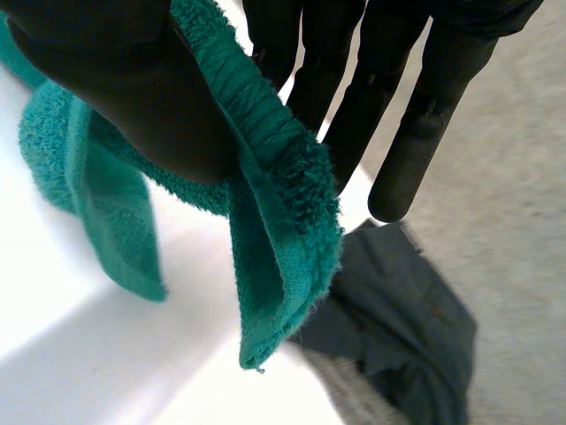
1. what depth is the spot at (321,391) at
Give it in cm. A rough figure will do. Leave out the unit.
40
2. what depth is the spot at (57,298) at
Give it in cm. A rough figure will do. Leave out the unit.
27
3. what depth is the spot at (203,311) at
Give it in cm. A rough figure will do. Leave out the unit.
35
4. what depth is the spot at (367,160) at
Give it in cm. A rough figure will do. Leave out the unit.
72
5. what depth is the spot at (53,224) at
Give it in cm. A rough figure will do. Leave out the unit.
29
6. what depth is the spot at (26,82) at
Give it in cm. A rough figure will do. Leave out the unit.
31
